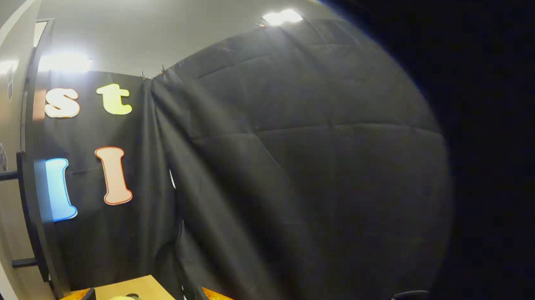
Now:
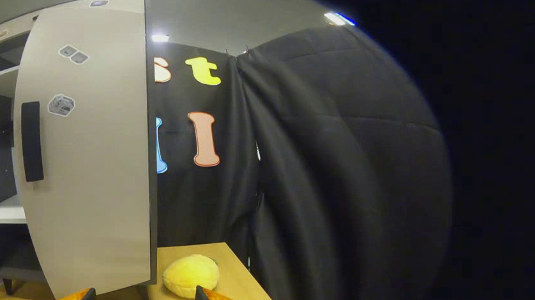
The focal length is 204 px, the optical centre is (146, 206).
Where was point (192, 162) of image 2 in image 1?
[102, 202]
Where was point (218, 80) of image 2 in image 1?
[129, 108]
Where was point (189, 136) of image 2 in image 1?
[98, 175]
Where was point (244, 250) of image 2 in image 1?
[173, 278]
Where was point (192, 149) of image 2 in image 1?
[101, 188]
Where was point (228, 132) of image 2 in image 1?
[140, 164]
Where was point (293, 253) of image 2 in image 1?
[224, 277]
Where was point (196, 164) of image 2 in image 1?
[106, 203]
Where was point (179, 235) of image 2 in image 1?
[102, 275]
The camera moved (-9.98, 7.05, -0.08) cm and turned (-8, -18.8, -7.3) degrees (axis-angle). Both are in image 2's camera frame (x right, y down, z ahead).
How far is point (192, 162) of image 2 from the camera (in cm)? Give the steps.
Same point in image 1: (102, 202)
Lens distortion: too large to triangulate
Estimated depth: about 94.0 cm
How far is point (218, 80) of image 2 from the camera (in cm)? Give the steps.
Same point in image 1: (129, 108)
Lens distortion: too large to triangulate
Estimated depth: about 92.4 cm
